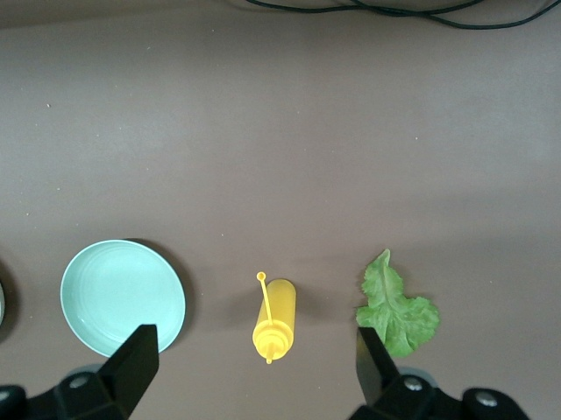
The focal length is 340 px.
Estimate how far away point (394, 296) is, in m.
0.508
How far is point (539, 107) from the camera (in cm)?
46.3
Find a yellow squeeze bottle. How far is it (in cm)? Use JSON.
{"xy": [273, 332], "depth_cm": 38.2}
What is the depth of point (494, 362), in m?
0.527
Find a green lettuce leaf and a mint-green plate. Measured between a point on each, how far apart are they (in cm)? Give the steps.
Green lettuce leaf: at (406, 323), depth ≈ 51.5 cm
Mint-green plate: at (119, 286), depth ≈ 53.8 cm
Gap in the image plane ≈ 45.1 cm
Depth gap = 53.8 - 51.5 = 2.3 cm
Total distance = sqrt(gap in the image plane^2 + depth gap^2) = sqrt(45.1^2 + 2.3^2) = 45.2 cm
